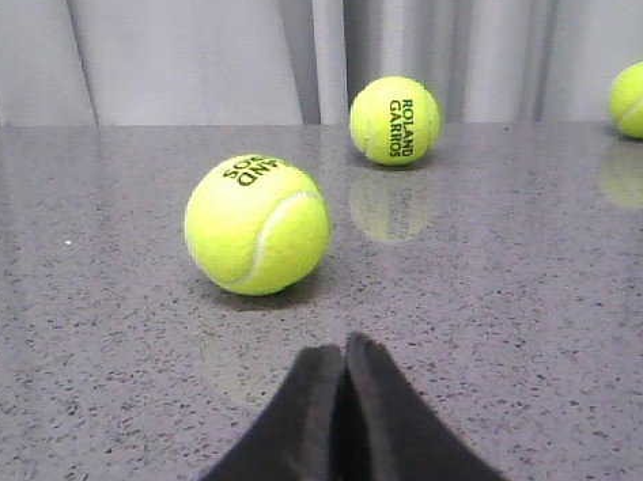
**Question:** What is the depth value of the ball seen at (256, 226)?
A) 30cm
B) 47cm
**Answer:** A

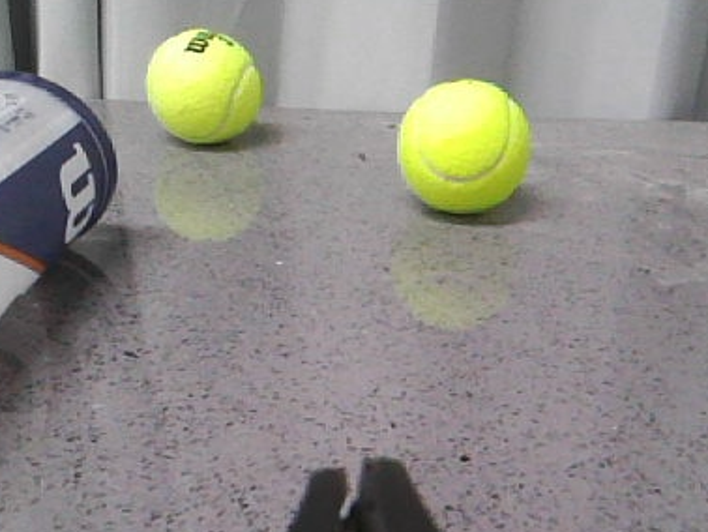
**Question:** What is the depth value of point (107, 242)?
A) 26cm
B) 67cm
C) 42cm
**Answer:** C

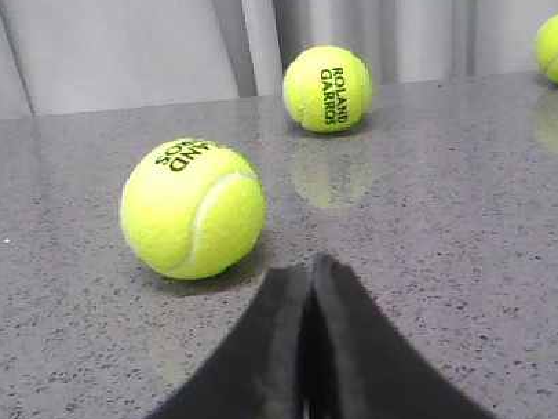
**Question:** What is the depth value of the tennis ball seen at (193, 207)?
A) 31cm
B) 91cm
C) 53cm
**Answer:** A

